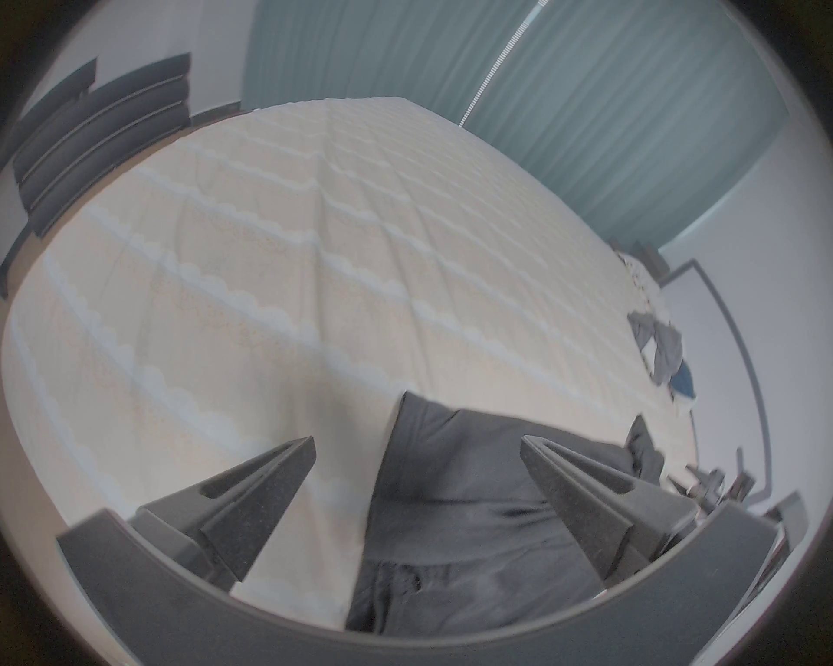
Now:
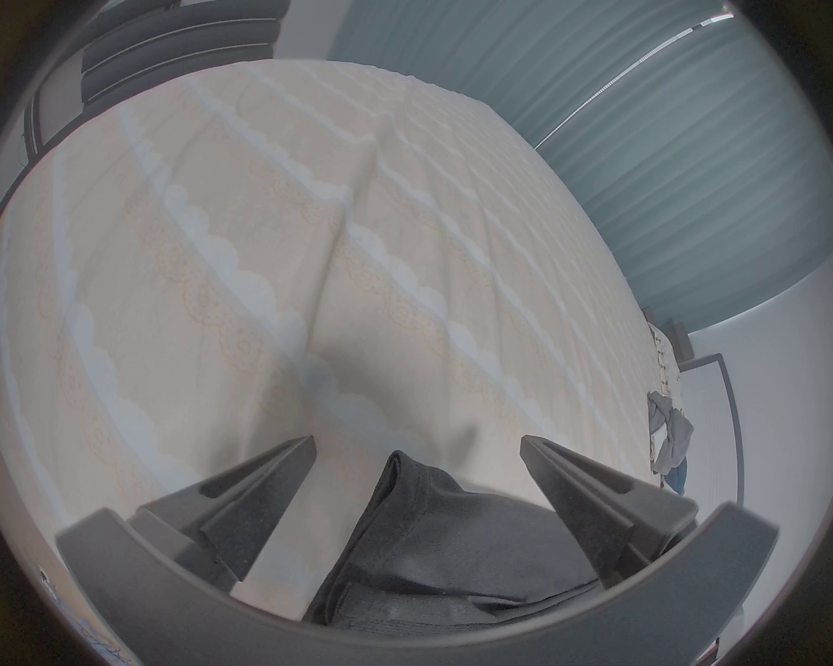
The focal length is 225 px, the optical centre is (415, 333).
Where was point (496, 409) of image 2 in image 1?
[464, 351]
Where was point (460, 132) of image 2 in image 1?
[384, 141]
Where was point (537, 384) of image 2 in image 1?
[496, 327]
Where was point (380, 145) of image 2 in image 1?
[322, 183]
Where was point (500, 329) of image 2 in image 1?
[452, 294]
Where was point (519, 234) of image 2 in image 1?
[454, 216]
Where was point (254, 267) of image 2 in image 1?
[270, 302]
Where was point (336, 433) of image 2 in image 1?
[356, 388]
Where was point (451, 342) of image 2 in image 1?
[416, 313]
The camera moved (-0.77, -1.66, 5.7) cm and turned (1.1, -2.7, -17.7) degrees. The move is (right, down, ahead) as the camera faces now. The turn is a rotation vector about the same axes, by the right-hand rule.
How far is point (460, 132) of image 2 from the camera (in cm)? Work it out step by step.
Match in image 1: (384, 141)
Lens distortion: too large to triangulate
Depth ≈ 31.3 cm
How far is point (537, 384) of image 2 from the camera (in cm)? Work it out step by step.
Match in image 1: (496, 327)
Lens distortion: too large to triangulate
Depth ≈ 17.5 cm
